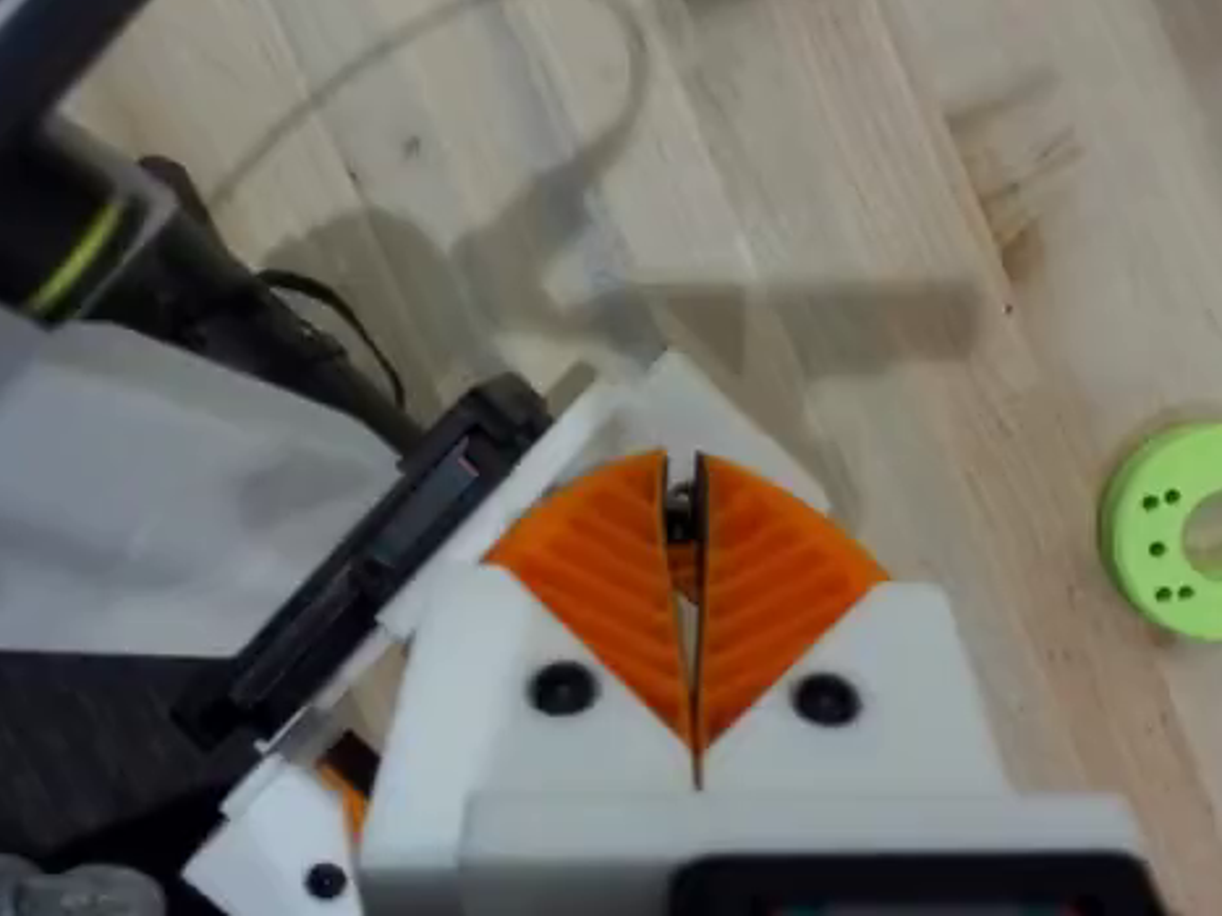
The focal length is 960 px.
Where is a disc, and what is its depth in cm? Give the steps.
Position in the image: (1218, 527)
Opposite edges: (1219, 425), (1219, 639)
Span in the image = 639 - 425 = 214 px
Physical span ~ 8.6 cm
Depth = focal length * physical span / span in the image = 960 * 8.6 / 214 = 38.6 cm
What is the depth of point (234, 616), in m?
0.193
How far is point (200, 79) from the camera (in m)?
0.381
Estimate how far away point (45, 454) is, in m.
0.140
